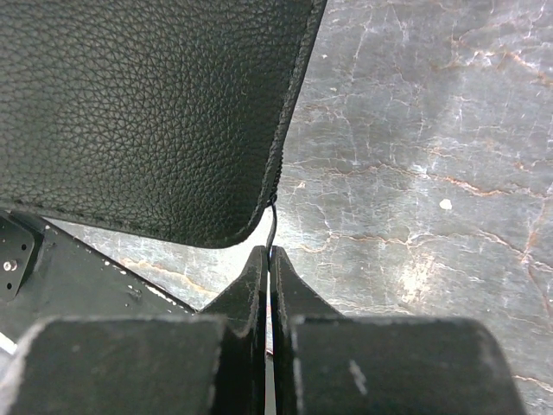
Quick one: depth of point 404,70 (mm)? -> 233 millimetres
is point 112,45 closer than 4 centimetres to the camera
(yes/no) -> no
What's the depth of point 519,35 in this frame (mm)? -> 215 millimetres
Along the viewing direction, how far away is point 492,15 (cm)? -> 22.0 centimetres
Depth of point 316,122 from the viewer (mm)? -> 249 millimetres
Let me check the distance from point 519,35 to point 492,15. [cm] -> 2.1 centimetres
